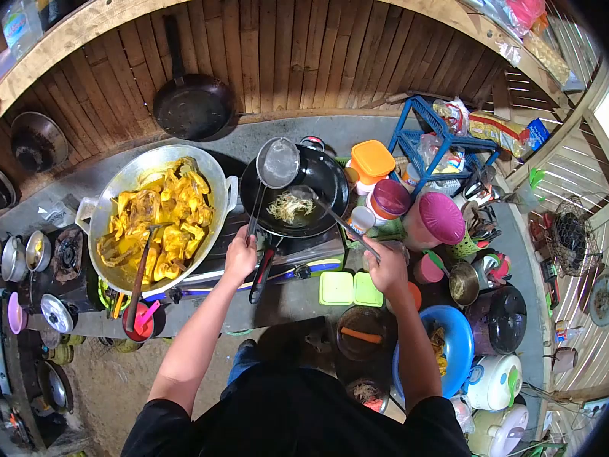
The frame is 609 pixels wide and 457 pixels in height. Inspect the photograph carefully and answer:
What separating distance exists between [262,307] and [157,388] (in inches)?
20.53

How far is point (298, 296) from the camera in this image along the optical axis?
0.781m

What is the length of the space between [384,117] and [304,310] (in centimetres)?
77.8

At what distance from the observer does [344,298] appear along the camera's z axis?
2.343 feet

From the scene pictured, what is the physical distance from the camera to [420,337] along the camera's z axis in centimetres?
36.3

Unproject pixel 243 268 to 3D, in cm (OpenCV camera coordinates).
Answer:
(-11.7, 7.7, 43.9)

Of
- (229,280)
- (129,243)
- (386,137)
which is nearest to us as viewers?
(229,280)

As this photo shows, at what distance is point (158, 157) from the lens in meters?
0.643

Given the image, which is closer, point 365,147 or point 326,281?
point 326,281

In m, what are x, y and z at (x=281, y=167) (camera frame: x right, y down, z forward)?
(-0.065, -0.177, 0.658)

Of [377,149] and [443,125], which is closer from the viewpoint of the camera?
[443,125]

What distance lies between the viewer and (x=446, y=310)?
0.713 meters

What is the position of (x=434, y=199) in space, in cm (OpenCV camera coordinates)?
(48.3, -10.8, 77.0)

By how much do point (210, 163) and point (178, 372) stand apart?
0.545m

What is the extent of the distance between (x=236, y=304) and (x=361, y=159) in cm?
69.1

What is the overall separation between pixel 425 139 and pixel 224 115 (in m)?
0.713

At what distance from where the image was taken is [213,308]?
373 millimetres

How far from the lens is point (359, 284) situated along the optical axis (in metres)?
0.749

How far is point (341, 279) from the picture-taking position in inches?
29.71

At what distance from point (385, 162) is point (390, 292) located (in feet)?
1.885

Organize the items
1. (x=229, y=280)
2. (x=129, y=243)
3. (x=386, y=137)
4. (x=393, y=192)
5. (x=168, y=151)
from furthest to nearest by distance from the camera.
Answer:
(x=386, y=137) → (x=393, y=192) → (x=168, y=151) → (x=129, y=243) → (x=229, y=280)

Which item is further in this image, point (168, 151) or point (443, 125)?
point (168, 151)

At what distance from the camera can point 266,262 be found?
560 millimetres
